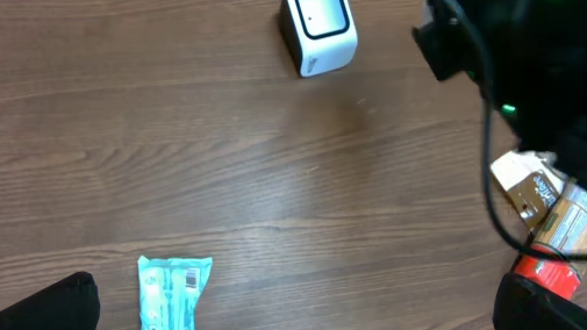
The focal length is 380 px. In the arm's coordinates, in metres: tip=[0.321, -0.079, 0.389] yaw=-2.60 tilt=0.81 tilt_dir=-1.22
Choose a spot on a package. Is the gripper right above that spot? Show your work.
Package: pixel (173, 279)
Spot straight below the gripper: (224, 291)
Offset right in the picture ≈ -0.061 m
Offset up in the picture ≈ 0.012 m
Picture right, in the arm's axes = (cos(yaw), sin(yaw)) = (cos(-2.60), sin(-2.60)) = (-0.857, -0.516)
Picture up, in the arm's axes = (-sin(yaw), cos(yaw)) = (0.516, -0.857)
Move = offset right × picture right + offset up × picture up = -0.061 × (-0.857, -0.516) + 0.012 × (0.516, -0.857) = (0.058, 0.021) m
Target = tip + move = (0.321, -0.079) + (0.058, 0.021) = (0.379, -0.058) m
Distance to move = √(0.058² + 0.021²) = 0.062 m
Lined up (within 0.02 m)? 0.062 ≥ 0.02, so no
